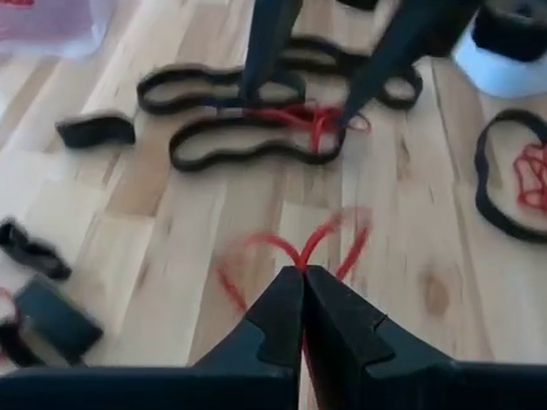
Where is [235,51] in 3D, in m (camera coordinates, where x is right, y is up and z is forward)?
(-0.037, 0.151, 0.403)

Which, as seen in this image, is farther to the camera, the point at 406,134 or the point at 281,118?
the point at 406,134

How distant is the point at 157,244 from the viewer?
0.28 meters

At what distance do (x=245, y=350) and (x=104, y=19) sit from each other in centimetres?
41.7

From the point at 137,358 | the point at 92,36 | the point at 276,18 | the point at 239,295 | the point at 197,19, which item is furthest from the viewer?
the point at 197,19

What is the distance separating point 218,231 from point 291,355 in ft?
0.75

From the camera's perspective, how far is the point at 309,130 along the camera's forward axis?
0.34m

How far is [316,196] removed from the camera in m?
0.31

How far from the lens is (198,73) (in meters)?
0.37

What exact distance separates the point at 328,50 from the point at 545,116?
0.21 m

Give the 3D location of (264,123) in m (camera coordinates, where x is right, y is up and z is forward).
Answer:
(-0.008, 0.068, 0.341)

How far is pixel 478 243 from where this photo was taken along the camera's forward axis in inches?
11.71

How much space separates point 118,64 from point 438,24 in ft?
0.99

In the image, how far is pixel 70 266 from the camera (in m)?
0.26

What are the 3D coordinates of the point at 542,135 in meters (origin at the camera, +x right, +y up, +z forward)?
(0.239, 0.062, 0.362)

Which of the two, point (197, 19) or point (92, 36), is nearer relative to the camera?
point (92, 36)

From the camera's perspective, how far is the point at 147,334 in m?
0.24

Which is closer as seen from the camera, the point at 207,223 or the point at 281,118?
the point at 207,223

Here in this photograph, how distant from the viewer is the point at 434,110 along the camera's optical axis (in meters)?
0.38

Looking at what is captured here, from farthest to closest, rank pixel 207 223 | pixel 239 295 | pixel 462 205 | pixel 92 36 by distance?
pixel 92 36 > pixel 462 205 > pixel 207 223 > pixel 239 295

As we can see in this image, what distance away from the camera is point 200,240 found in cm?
28.0

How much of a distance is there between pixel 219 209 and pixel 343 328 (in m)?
0.23

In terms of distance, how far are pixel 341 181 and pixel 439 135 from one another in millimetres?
110
